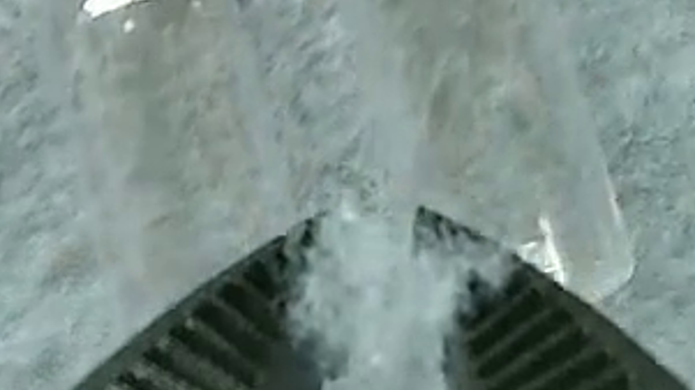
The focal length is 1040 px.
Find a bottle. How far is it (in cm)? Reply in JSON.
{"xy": [486, 132], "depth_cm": 21.0}
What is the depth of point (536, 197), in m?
0.21
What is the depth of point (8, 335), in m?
0.25
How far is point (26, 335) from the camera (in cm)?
25.0
